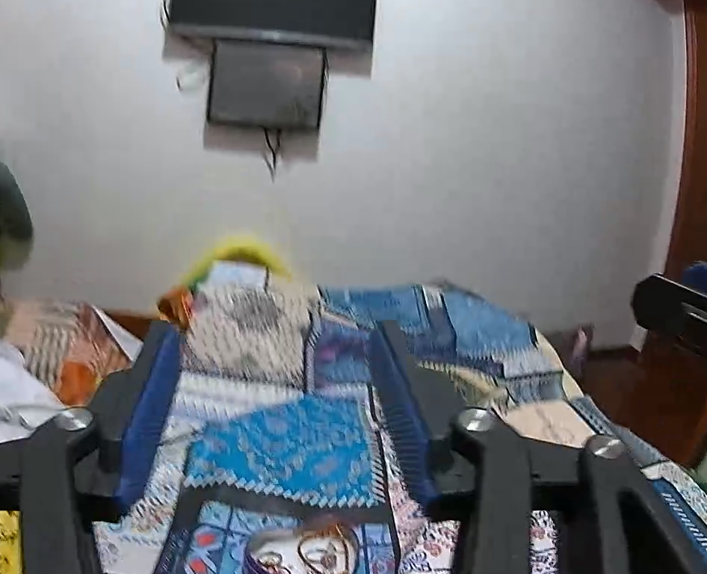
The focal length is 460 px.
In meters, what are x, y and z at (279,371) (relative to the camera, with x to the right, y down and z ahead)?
(-0.125, 0.149, 0.787)

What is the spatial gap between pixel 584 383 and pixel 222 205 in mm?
1848

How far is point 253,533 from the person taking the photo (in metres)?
0.397

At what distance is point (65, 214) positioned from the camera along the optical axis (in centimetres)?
148.8

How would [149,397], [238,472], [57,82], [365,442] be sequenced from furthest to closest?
1. [57,82]
2. [365,442]
3. [238,472]
4. [149,397]

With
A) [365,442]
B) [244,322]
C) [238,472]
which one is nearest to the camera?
[238,472]

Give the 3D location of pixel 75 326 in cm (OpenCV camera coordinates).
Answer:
(-68.5, 12.2, 99.8)

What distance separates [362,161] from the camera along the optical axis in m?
1.649

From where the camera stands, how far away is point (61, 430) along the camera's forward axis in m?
0.066

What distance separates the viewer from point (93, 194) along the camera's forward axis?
1490 millimetres

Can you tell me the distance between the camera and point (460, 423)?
0.078 m

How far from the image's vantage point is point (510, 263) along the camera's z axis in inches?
75.39

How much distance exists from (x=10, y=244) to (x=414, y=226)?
5.381 feet

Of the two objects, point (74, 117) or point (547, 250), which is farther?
point (547, 250)

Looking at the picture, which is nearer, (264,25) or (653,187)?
(264,25)

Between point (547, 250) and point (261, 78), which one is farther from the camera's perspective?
point (547, 250)

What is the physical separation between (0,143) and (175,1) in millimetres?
901

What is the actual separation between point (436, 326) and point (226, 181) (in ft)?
3.171

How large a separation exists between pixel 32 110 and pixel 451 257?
176.4 centimetres

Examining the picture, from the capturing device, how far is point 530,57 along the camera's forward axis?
1643 mm

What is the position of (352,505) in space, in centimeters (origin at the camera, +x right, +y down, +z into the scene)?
(0.7, 23.8, 46.0)

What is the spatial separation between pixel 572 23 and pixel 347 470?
6.600ft

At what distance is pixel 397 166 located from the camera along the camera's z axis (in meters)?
1.680
